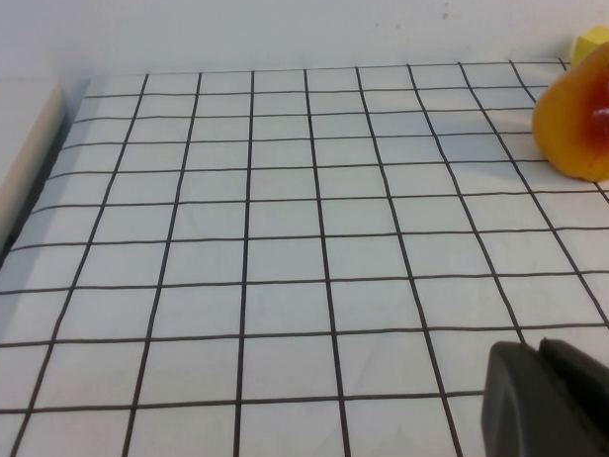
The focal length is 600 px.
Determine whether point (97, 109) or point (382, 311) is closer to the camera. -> Point (382, 311).
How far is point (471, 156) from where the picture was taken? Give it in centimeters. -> About 46.6 cm.
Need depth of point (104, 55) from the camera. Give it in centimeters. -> About 55.4 cm.
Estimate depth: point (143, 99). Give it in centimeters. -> About 53.3 cm.
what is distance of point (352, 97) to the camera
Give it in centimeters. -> About 53.9 cm.
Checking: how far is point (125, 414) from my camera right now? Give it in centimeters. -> About 28.8 cm.
